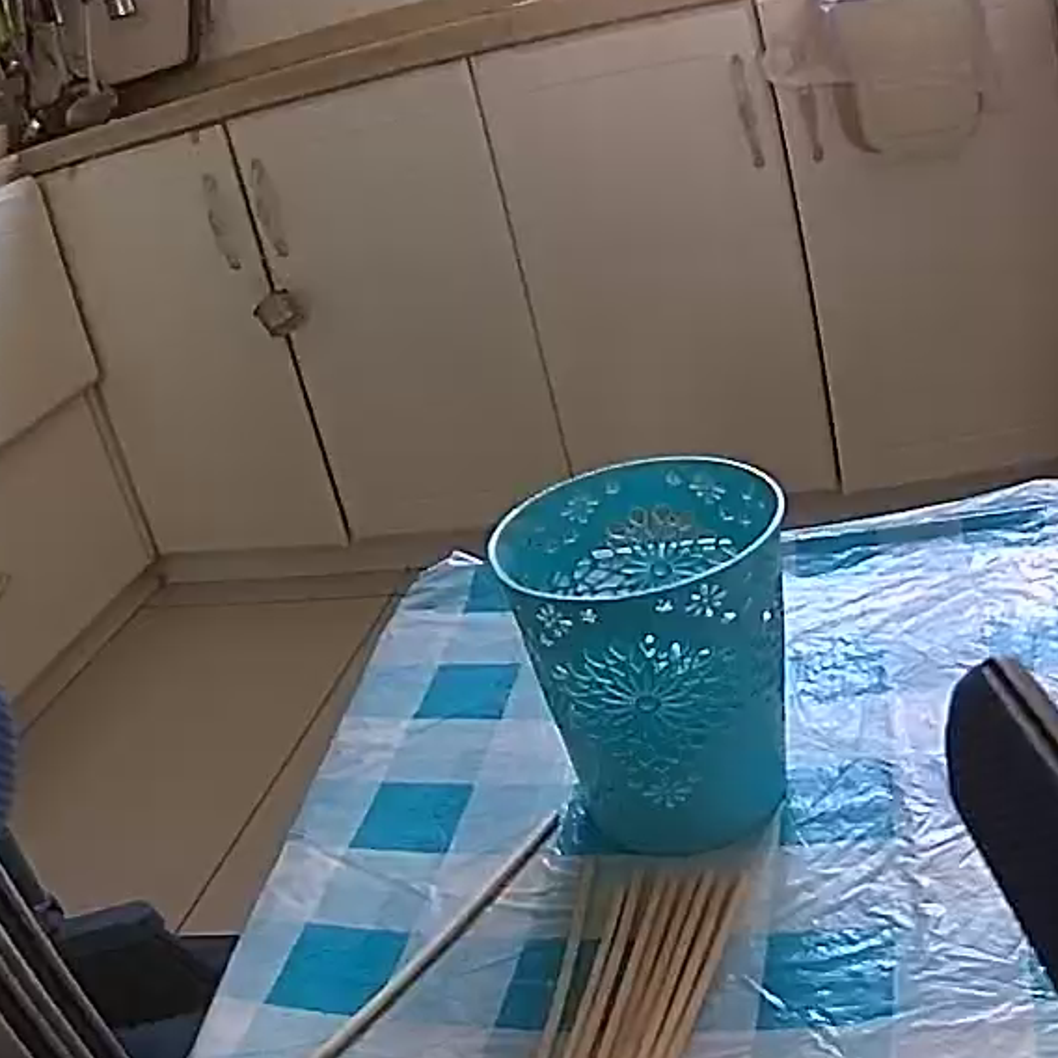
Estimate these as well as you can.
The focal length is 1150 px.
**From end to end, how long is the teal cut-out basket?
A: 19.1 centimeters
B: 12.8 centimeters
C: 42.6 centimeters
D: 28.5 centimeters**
A

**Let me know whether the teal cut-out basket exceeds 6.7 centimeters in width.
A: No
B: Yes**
B

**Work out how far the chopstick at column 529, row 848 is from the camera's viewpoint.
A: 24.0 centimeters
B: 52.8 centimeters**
B

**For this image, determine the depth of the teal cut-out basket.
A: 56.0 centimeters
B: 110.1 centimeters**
A

